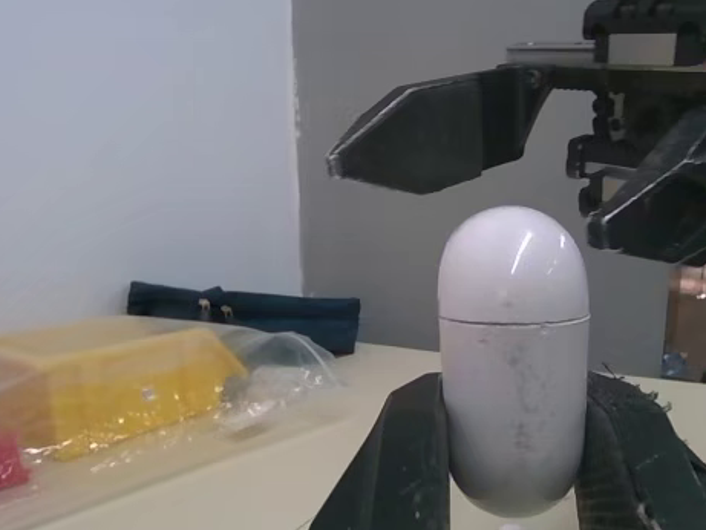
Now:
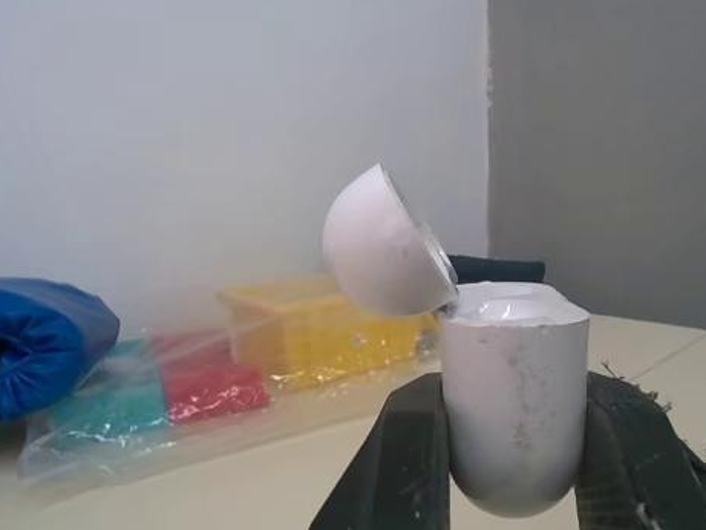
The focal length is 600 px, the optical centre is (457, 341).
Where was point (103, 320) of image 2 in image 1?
out of view
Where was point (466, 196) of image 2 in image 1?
[275, 232]
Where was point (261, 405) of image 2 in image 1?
[14, 484]
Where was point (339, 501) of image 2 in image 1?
on the gripper
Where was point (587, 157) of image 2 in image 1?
[398, 193]
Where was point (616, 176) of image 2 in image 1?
[427, 214]
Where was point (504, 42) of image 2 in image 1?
[310, 75]
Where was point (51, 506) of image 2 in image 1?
out of view
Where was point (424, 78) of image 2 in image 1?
[223, 107]
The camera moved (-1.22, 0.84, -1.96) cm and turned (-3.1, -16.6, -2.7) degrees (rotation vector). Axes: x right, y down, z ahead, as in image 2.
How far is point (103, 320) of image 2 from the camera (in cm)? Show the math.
Match in image 1: out of view, so can't triangulate
Estimated depth ≈ 48.0 cm
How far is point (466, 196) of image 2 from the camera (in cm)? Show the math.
Match in image 1: (275, 232)
Lens distortion: small
Corrected for the turn = (275, 232) rotated by (3.1, 16.6, 2.7) degrees = (459, 199)
Shift in x = 459 - 466 = -7 px, too small to triangulate
Estimated depth ≈ 92.2 cm
